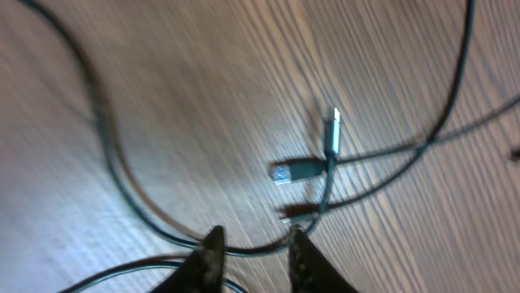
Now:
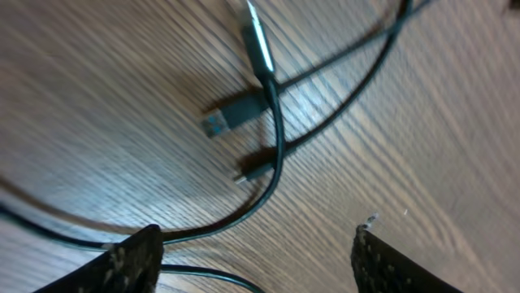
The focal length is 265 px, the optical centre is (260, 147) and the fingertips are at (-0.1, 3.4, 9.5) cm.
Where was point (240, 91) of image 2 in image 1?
[305, 157]
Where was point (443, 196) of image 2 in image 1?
[436, 291]
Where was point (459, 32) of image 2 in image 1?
[470, 163]
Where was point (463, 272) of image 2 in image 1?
out of view
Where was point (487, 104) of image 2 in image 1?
[485, 224]
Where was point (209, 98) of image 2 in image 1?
[282, 155]
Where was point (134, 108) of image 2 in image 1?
[230, 146]
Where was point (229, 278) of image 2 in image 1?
out of view
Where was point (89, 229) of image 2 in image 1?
[162, 221]
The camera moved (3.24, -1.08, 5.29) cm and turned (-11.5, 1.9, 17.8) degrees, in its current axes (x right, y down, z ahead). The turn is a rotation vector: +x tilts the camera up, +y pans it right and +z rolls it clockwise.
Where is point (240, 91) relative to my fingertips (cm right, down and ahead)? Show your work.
In image 1: (305, 157)
Lens distortion: small
With the camera's turn undone = (305, 157) rotated by (11.5, -1.9, -17.8) degrees = (289, 91)
Shift in x = 289 - 240 = 49 px
Pixels from centre = 289 - 260 = 29 px
Depth = (focal length * move right - pixels from centre * move ahead) / shift = (265 * 3.24 - 29 * 5.29) / 49 = (858.6 - 153.41) / 49 = 705.19 / 49 = 14.4 cm
Right of the camera = (x - centre x) * depth / focal length = (240 - 260) * 14.4 / 265 = -1.1 cm
Down from the camera = (y - centre y) * depth / focal length = (91 - 147) * 14.4 / 265 = -3.0 cm
Offset = (right, down, depth) - fingertips = (-1.1, -3.0, 14.4) - (-0.1, 3.4, 9.5) = (-1.0, -6.4, 4.9) cm
Between the fingers? no
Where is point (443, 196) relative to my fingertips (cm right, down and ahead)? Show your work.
In image 1: (436, 291)
Lens distortion: small
With the camera's turn undone = (436, 291) rotated by (11.5, -1.9, -17.8) degrees = (438, 174)
Shift in y = 174 - 196 = -22 px
Pixels from centre = 174 - 147 = 27 px
Depth = (focal length * move down - pixels from centre * move ahead) / shift = (265 * (-1.08) - 27 * 5.29) / (-22) = (-286.2 - 142.83) / (-22) = -429.03 / (-22) = 19.5 cm
Right of the camera ~ 13.6 cm
Down from the camera ~ 3.7 cm
Offset = (right, down, depth) - fingertips = (13.6, 3.7, 19.5) - (-0.1, 3.4, 9.5) = (13.7, 0.3, 10.0) cm
Between the fingers? no
